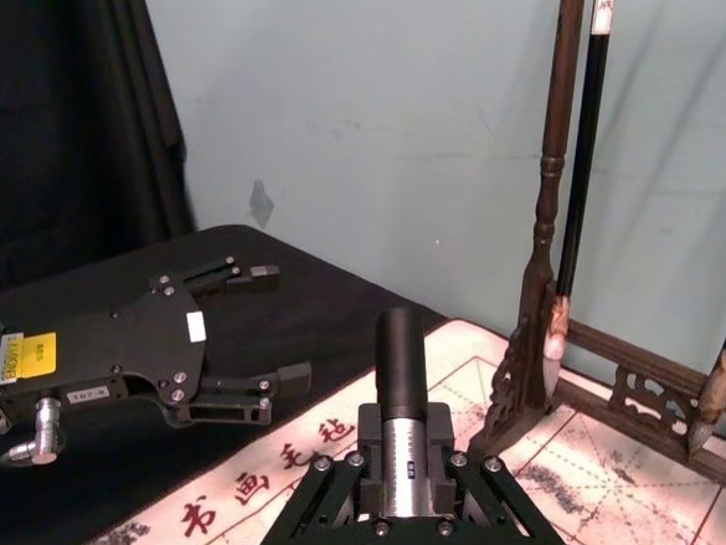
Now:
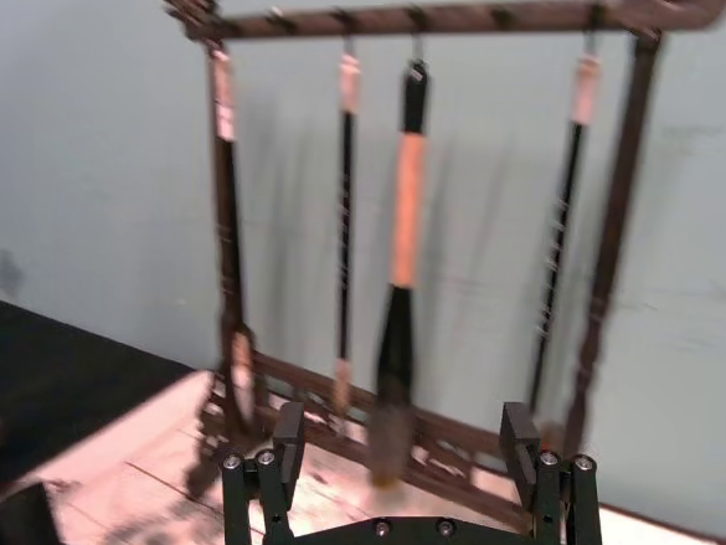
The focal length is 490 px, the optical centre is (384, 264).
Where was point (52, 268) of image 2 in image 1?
[300, 199]
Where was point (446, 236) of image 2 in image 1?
out of view
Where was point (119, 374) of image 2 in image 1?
[371, 313]
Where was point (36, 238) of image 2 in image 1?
[286, 169]
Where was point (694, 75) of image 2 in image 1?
out of view
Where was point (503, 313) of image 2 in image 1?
out of view
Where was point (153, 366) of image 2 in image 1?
[403, 309]
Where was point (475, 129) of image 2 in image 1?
out of view
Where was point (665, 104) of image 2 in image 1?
out of view
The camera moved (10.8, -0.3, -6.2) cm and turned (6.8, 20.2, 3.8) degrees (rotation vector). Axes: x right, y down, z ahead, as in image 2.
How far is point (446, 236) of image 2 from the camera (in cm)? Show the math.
Same point in image 1: out of view, so can't triangulate
Estimated depth ~ 40.3 cm
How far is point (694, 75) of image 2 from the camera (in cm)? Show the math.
Same point in image 1: out of view, so can't triangulate
Estimated depth ~ 29.5 cm
